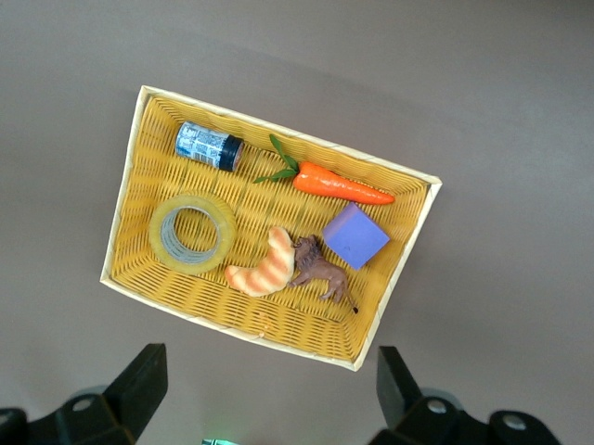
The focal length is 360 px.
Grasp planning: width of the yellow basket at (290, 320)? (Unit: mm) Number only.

383

